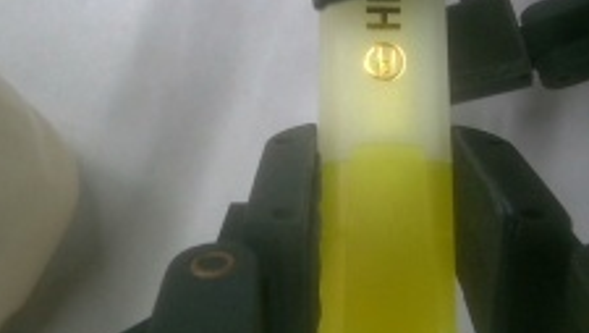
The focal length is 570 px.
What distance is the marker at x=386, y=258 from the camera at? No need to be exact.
0.08 m
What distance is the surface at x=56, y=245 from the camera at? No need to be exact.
0.15 m
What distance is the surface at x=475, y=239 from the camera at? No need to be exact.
0.08 m
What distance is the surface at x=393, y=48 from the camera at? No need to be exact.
0.09 m
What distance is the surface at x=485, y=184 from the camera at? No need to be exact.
0.08 m
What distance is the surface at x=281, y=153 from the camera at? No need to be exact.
0.09 m
